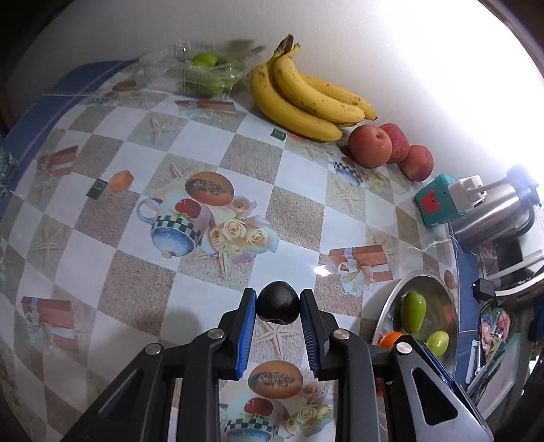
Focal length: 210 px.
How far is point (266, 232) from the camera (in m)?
0.209
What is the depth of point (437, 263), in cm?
29.8
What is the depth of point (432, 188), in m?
0.292
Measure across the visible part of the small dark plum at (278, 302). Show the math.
True size ≈ 2.6 cm
Edge pixels: (274, 323), (283, 281)
Size in pixels = √((283 - 274)² + (323 - 281)²) = 43 px
